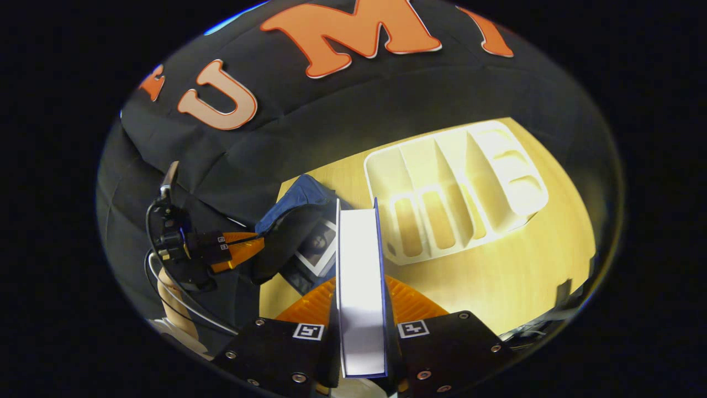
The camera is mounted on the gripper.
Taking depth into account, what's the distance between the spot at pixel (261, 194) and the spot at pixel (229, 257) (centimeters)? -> 63.4
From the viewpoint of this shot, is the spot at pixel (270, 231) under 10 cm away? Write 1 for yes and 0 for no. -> 0
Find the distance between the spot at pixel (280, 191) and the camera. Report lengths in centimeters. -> 77.7
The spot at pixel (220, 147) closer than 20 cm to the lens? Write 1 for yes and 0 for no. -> 0
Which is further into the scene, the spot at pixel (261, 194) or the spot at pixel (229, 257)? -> spot at pixel (261, 194)
